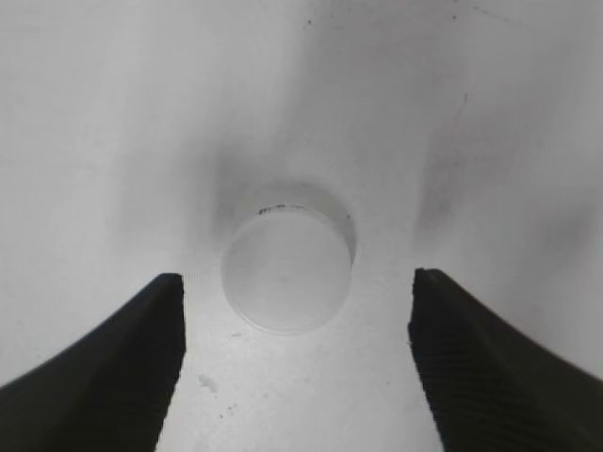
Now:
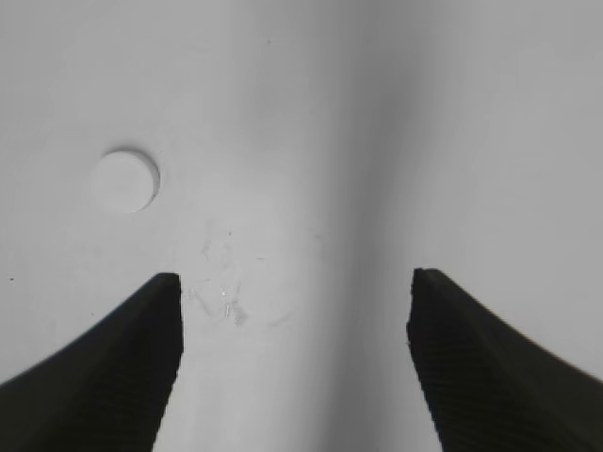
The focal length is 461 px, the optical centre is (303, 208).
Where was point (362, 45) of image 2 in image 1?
out of view
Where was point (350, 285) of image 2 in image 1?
out of view
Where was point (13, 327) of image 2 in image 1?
out of view
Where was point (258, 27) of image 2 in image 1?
out of view
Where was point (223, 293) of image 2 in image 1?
out of view
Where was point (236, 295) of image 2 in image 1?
out of view
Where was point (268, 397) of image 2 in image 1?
out of view
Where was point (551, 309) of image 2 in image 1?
out of view
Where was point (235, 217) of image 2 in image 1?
hidden
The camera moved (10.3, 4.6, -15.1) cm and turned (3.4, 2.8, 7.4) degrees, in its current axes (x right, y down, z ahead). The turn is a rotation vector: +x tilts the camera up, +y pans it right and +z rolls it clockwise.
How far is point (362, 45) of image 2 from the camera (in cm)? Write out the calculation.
Match in image 1: out of view, so can't triangulate
Depth by eye ≈ 28.4 cm
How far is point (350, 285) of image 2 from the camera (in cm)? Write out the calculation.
Match in image 1: out of view, so can't triangulate
Depth by eye ≈ 31.3 cm
